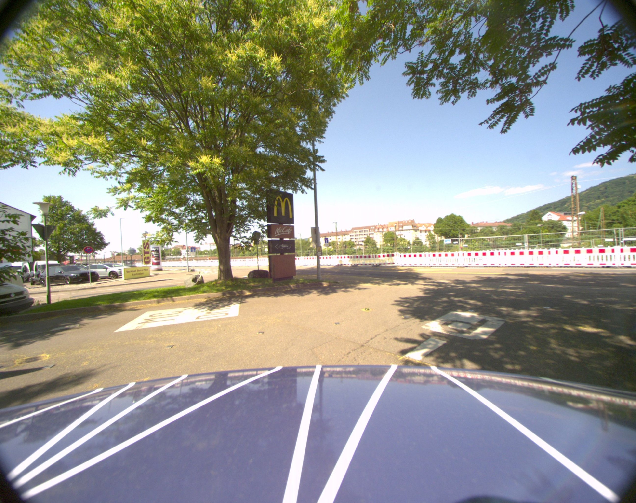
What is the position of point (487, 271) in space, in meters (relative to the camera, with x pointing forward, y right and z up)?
(13.32, 10.06, -1.06)

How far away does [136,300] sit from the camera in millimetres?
7875

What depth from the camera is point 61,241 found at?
170ft

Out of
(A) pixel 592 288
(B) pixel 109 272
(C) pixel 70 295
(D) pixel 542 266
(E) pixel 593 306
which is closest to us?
(E) pixel 593 306

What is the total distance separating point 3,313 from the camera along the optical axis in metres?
6.88

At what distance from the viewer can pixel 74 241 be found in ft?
174

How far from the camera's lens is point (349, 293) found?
826cm

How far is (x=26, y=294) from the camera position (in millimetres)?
7861

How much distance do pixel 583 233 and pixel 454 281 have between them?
4236 centimetres

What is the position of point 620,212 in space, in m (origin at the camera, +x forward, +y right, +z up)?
(21.05, 28.39, 3.89)

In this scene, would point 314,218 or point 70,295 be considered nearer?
point 314,218

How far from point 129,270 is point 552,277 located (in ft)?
99.7

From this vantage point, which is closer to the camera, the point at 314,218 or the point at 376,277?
the point at 314,218

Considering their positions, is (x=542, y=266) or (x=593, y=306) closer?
(x=593, y=306)

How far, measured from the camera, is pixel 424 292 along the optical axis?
26.1 ft

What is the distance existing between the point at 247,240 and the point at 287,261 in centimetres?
216

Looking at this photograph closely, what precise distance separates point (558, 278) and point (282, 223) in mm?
12758

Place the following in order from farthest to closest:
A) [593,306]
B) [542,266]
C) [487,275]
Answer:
[542,266], [487,275], [593,306]

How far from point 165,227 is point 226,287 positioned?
4832 mm

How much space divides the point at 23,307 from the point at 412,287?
13659mm

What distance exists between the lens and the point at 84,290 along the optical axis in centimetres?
1672

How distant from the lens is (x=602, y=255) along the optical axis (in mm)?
11339

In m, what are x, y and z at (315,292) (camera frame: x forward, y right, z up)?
(8.94, -0.14, -1.52)
